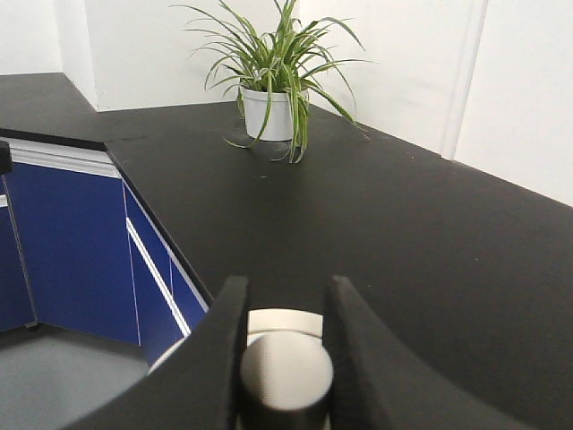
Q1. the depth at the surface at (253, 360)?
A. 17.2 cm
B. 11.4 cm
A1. B

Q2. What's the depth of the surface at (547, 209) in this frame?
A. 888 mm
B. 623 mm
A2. A

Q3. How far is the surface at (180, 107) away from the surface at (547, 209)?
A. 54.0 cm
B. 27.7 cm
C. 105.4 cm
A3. C

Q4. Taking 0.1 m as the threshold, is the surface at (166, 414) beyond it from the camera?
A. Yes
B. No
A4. B

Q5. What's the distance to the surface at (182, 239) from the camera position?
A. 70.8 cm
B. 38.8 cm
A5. A

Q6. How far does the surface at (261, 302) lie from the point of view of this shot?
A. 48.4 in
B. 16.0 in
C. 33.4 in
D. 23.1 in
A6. D

